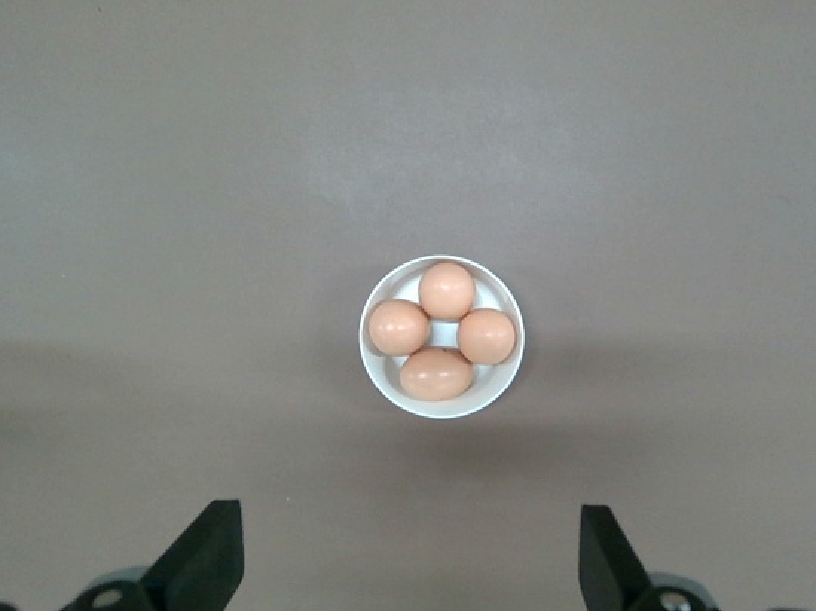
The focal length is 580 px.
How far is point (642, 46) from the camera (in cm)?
43.3
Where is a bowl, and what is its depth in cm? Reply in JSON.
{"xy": [399, 286], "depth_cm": 43.6}
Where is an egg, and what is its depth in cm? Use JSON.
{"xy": [436, 375], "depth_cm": 42.2}
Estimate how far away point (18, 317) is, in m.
0.48
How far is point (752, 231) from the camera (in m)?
0.44
